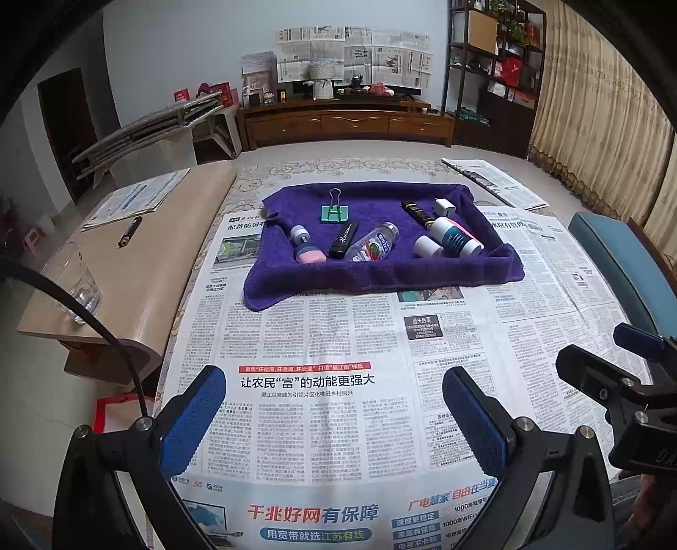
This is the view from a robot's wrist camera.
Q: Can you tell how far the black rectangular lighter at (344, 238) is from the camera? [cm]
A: 35.6 cm.
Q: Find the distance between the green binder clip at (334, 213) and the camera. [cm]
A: 39.5 cm.
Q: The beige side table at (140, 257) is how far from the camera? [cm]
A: 30.8 cm.
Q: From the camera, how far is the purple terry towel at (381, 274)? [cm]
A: 29.7 cm.
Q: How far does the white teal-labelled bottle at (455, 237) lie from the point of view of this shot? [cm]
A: 32.6 cm.
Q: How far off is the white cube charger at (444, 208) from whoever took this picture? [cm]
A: 38.7 cm.
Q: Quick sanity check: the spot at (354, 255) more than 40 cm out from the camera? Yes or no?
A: No.
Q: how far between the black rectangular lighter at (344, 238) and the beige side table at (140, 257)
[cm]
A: 30.9 cm.
